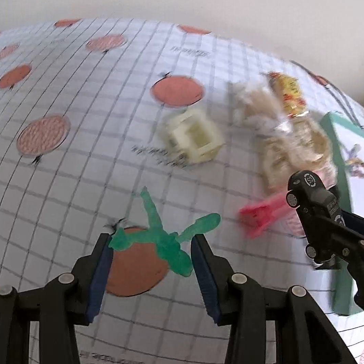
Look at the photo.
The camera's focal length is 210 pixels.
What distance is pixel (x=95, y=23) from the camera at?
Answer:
The estimated depth of pixel (x=95, y=23) from the camera is 33 centimeters.
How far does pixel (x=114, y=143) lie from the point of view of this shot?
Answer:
From the viewpoint of this photo, pixel (x=114, y=143) is 22 centimeters away.
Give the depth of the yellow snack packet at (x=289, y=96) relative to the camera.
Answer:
From the lens, the yellow snack packet at (x=289, y=96) is about 27 centimeters away.
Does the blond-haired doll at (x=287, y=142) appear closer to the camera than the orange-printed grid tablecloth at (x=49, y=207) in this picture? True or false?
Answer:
false
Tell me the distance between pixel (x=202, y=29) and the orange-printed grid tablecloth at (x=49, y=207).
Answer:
distance from pixel (x=202, y=29) to the orange-printed grid tablecloth at (x=49, y=207) is roughly 43 centimeters
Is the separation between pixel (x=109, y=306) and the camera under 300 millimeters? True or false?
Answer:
true
